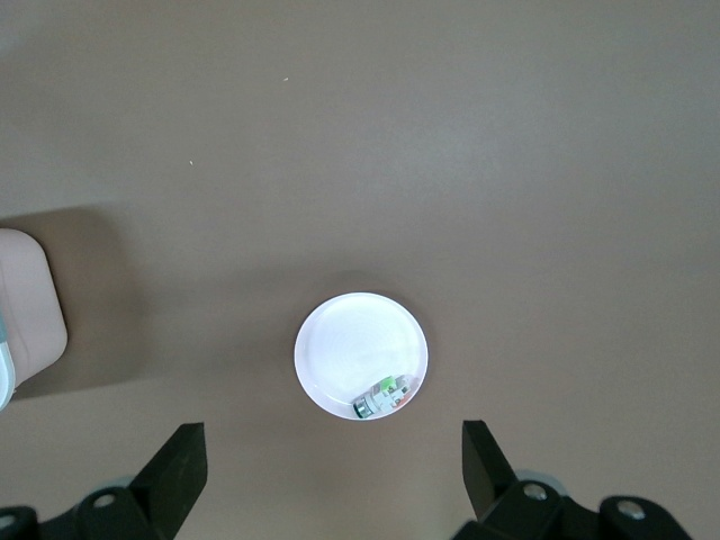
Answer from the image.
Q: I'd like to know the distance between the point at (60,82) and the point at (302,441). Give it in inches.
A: 23.3 inches
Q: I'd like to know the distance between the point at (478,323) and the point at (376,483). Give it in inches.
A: 11.2 inches
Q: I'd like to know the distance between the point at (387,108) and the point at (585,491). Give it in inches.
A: 24.5 inches
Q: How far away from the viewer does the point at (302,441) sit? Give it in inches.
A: 25.2 inches
